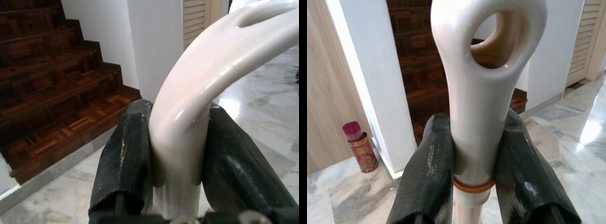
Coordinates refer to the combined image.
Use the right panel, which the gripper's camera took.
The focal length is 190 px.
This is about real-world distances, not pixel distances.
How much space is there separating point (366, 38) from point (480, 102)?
2.449ft

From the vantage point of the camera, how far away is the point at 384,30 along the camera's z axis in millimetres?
698

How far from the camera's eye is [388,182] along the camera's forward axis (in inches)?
41.30

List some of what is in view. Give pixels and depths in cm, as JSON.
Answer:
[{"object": "white broom handle", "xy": [478, 107], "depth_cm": 6.2}]

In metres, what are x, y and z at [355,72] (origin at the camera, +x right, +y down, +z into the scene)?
(-0.449, -0.169, 0.830)

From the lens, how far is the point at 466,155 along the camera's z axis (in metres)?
0.073

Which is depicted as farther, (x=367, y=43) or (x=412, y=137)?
(x=412, y=137)

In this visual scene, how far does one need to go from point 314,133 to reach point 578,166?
1.494 meters

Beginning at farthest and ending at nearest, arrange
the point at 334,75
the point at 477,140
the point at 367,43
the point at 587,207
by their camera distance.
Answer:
the point at 334,75
the point at 587,207
the point at 367,43
the point at 477,140

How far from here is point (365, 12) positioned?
643 millimetres

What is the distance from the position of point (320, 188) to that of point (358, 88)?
1.951 ft

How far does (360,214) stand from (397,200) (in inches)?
41.43

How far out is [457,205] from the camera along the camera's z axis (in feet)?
0.366

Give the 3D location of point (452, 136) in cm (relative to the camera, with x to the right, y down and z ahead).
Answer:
(-0.2, 1.0, 7.2)

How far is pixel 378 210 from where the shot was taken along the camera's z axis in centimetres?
90.5

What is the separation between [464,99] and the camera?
0.064 metres

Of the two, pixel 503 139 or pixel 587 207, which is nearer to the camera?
pixel 503 139

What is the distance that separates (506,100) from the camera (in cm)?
6.1
